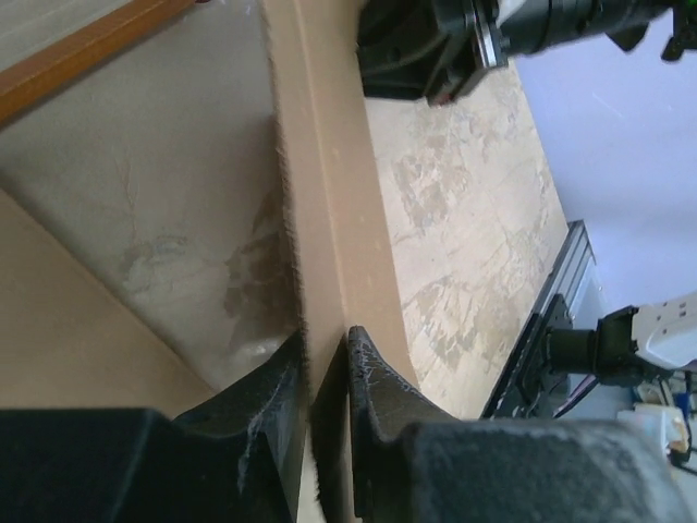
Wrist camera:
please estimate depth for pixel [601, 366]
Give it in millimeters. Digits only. 527
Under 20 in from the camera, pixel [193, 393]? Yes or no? yes
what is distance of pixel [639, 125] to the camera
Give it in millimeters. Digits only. 647
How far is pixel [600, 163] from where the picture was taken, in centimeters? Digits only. 71.0
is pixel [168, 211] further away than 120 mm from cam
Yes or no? yes
